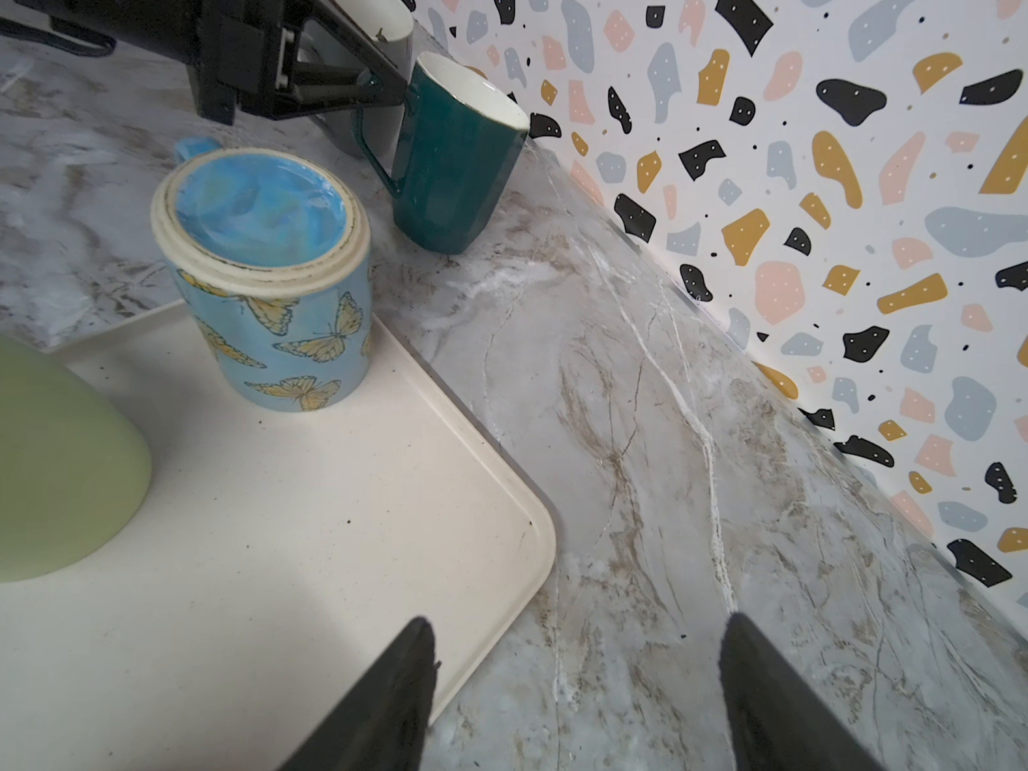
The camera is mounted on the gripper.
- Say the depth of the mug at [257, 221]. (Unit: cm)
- 19.7 centimetres
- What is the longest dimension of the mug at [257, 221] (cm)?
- 13.0 centimetres
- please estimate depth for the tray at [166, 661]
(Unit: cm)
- 20.3 centimetres
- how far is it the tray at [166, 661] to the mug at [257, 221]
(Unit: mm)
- 194 millimetres
